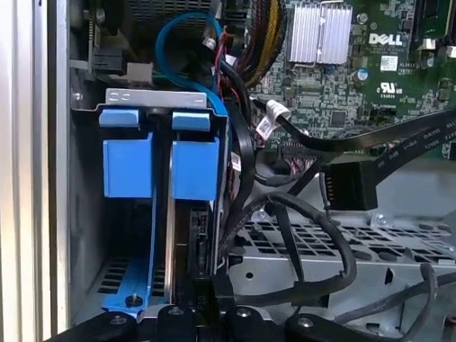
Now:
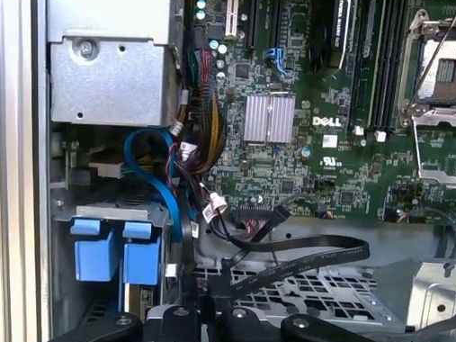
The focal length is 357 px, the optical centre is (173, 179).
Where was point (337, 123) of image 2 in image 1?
[398, 41]
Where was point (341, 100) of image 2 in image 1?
[403, 12]
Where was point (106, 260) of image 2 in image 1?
[147, 166]
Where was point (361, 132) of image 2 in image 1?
[432, 46]
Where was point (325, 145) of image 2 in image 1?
[383, 68]
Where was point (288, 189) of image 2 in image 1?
[339, 122]
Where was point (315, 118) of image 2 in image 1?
[372, 35]
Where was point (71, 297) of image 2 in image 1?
[88, 238]
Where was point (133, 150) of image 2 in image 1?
[166, 50]
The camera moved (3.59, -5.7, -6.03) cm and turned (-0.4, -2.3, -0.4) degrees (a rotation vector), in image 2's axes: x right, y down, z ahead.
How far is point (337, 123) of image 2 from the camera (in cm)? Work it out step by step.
Match in image 1: (398, 41)
Lens distortion: small
Corrected for the turn = (398, 41) rotated by (0.4, 2.3, 0.4) degrees = (420, 36)
Disparity in y = 36 − 123 = -87 px
Pixels from centre = 36 − 179 = -143 px
Depth = (focal length × move down − pixels from centre × move ahead) / disparity = (357 × (-5.7) − (-143) × (-6.03)) / (-87) = (-2034.9 − 862.29) / (-87) = -2897.19 / (-87) = 33.3 cm
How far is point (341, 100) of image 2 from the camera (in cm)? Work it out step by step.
Match in image 1: (403, 12)
Lens distortion: small
Corrected for the turn = (403, 12) rotated by (0.4, 2.3, 0.4) degrees = (426, 6)
Disparity in y = 6 − 100 = -94 px
Pixels from centre = 6 − 179 = -173 px
Depth = (focal length × move down − pixels from centre × move ahead) / disparity = (357 × (-5.7) − (-173) × (-6.03)) / (-94) = (-2034.9 − 1043.19) / (-94) = -3078.09 / (-94) = 32.7 cm
